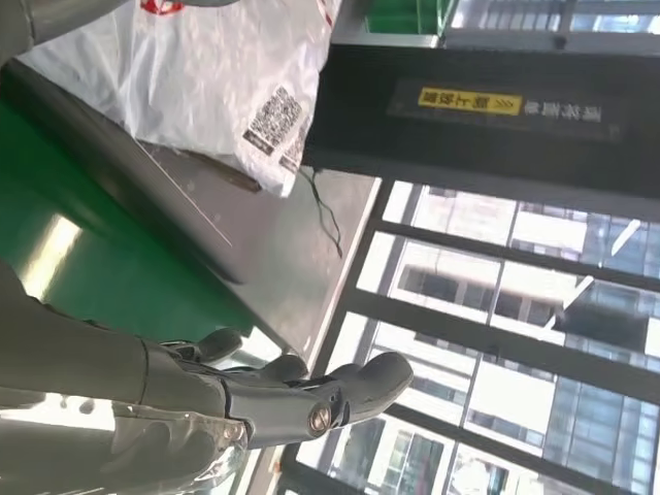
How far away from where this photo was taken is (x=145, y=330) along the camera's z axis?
14.80 inches

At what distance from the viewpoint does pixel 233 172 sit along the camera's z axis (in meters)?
0.303

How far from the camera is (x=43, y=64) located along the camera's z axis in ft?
0.545

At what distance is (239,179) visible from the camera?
0.312 meters
